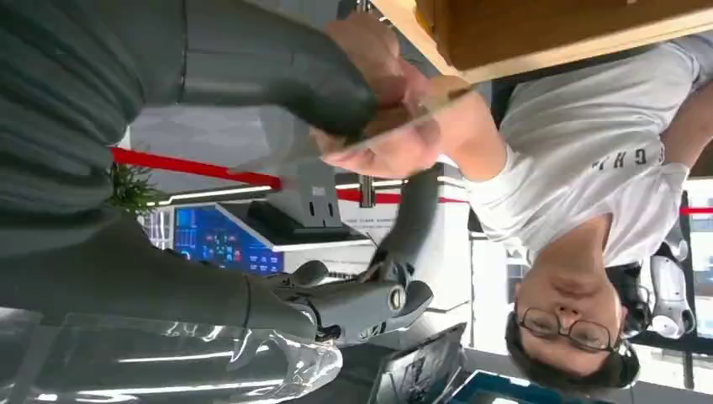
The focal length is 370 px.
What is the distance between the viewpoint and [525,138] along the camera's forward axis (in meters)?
0.743

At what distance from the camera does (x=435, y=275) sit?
16.505ft

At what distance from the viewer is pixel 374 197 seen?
1.523m

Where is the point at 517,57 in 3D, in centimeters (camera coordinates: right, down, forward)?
(8.9, -8.2, 20.2)

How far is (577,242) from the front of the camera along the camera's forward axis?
0.689 metres

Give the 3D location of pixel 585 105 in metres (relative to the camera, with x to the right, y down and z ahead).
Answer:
(0.451, -0.195, 0.712)

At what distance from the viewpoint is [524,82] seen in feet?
2.551

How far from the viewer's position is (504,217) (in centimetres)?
70.4

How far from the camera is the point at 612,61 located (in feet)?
2.281

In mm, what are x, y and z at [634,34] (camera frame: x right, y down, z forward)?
(137, -84, 178)

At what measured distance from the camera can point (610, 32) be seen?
0.575ft

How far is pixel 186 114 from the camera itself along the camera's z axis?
2808 millimetres
